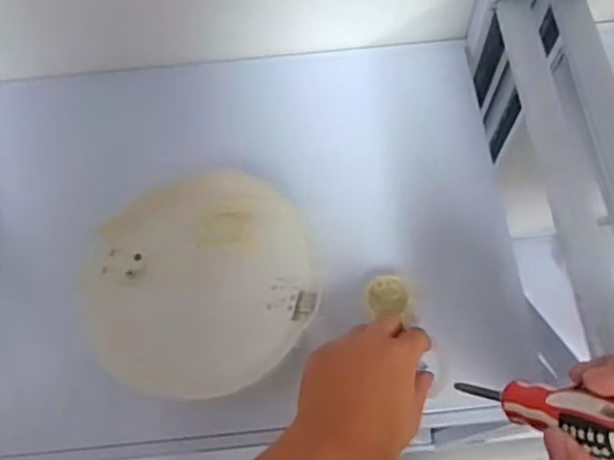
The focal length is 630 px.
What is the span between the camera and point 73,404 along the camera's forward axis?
0.645 metres

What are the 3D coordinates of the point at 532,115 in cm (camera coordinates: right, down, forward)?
(21.1, -10.9, 58.2)

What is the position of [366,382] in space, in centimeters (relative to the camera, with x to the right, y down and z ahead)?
(4.3, 10.8, 47.1)

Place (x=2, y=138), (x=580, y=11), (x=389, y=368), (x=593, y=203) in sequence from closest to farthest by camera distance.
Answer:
(x=389, y=368), (x=593, y=203), (x=580, y=11), (x=2, y=138)

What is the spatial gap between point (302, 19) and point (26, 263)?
42.0cm

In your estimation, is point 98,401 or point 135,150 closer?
point 98,401

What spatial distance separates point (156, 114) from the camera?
74.5 cm

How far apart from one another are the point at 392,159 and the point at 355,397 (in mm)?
301

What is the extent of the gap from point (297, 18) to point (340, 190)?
9.29 inches

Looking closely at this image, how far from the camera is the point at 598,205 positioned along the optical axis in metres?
0.543

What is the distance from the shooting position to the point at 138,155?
2.390ft

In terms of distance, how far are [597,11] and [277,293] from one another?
1.639ft

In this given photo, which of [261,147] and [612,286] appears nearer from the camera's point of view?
[612,286]

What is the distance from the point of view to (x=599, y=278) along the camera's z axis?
1.717 ft

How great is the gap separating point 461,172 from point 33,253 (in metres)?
0.446

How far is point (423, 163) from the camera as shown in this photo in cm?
67.1

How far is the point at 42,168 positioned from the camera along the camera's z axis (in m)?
0.695

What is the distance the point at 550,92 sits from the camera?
1.916ft

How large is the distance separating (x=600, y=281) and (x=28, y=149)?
594mm

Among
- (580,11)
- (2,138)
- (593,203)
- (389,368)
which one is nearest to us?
(389,368)

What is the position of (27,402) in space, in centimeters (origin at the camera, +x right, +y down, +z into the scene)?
(-27.0, 16.4, 64.1)

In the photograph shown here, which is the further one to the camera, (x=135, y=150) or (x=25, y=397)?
(x=135, y=150)

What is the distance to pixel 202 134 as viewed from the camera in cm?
73.9
